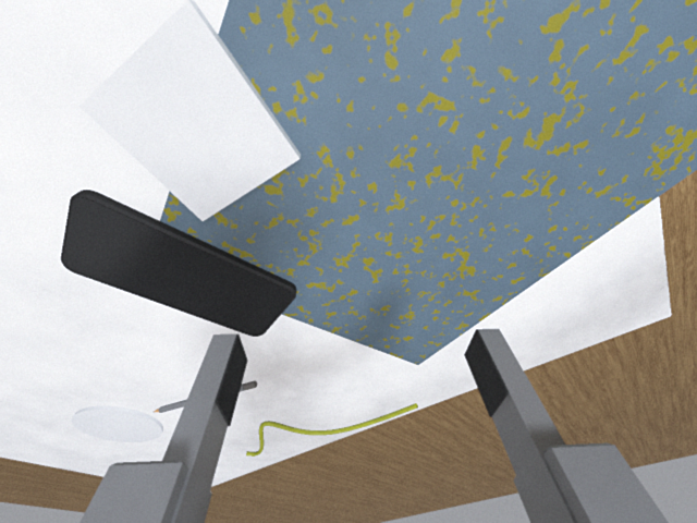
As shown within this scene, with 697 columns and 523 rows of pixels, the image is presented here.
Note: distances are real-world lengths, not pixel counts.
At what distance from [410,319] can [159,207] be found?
205 millimetres

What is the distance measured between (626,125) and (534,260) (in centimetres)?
9.5

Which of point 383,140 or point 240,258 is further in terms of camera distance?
point 240,258

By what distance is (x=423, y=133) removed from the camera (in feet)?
0.50

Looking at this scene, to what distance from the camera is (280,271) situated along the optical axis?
0.689ft

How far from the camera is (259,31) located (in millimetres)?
124

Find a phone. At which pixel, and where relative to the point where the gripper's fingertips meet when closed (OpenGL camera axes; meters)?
[169,266], offset (-0.125, 0.035, -0.062)

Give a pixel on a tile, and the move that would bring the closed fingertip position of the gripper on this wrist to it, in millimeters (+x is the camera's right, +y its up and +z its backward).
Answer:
[192,116], offset (-80, 108, -7)

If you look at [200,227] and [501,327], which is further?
[501,327]

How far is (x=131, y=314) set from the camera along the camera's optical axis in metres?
0.23

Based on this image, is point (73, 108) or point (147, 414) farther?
point (147, 414)

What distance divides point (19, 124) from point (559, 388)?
2288 mm

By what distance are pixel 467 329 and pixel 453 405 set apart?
1.84 meters

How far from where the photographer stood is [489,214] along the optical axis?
0.19 m

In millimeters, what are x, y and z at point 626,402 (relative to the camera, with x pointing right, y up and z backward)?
(1844, -934, -1886)

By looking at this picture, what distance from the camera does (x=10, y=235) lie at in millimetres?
183

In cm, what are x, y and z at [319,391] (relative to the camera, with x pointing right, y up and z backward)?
(-3.3, -14.9, -32.7)

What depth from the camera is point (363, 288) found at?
8.84 inches

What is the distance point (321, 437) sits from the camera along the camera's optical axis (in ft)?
1.34
